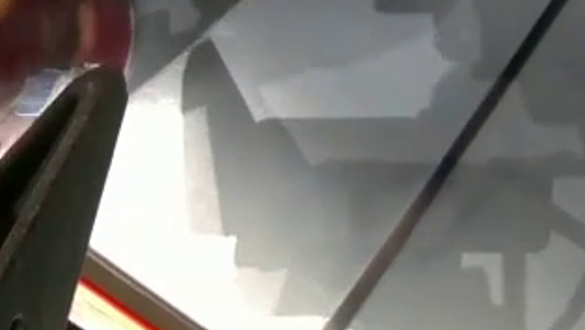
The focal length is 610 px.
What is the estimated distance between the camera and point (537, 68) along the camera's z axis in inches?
6.89

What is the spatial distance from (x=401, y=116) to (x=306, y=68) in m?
0.031

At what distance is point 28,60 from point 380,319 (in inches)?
4.68

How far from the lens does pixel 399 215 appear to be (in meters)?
0.178

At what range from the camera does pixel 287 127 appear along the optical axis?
0.579 feet

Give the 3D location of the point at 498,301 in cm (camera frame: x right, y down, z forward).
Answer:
(5.9, 3.9, 17.7)

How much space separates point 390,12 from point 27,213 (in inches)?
4.82

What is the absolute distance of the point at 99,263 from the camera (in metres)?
0.182

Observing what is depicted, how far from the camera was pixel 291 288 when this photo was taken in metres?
0.180

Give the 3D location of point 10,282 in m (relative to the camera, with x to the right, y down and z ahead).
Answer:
(-0.035, 0.014, 0.078)

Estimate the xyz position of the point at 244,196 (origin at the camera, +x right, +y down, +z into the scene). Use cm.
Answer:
(-1.4, 0.9, 17.8)

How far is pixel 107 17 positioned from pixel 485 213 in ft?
0.383

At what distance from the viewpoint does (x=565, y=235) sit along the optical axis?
0.177 m

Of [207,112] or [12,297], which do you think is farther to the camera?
[207,112]

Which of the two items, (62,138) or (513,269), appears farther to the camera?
(513,269)

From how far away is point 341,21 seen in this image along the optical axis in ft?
0.574

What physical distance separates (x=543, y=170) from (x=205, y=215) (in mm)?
99

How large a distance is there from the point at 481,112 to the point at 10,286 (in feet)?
0.447

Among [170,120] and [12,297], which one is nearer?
[12,297]

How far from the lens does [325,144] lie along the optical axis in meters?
0.177

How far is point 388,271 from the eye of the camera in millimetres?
178
